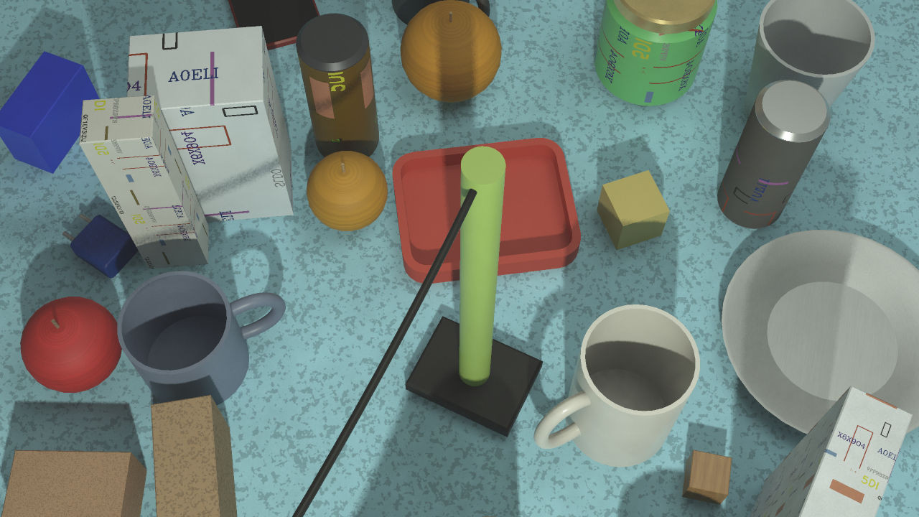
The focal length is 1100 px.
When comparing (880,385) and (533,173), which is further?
(533,173)

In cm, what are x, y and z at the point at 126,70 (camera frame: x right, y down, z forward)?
(-28.8, -16.3, 94.8)

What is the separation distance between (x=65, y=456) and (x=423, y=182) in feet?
1.12

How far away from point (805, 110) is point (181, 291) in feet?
1.52

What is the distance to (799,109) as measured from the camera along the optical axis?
0.77m

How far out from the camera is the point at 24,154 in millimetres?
888

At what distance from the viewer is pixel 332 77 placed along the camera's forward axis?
2.604ft

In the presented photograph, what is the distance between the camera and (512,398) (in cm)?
79.6

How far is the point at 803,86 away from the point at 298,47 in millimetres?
363

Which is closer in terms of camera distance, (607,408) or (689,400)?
(607,408)

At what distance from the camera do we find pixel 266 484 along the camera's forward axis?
0.78 m

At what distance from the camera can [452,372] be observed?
31.70 inches

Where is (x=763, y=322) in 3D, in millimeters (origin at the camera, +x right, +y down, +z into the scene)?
(231, 49, 834)

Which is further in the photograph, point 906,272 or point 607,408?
point 906,272

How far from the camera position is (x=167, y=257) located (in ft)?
2.77

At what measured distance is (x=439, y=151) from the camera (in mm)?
888

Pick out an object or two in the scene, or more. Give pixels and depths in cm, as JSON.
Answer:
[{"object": "mug", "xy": [630, 376], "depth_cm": 81.6}, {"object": "box", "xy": [220, 117], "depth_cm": 75.4}]

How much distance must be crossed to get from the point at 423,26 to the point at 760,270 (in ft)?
1.07
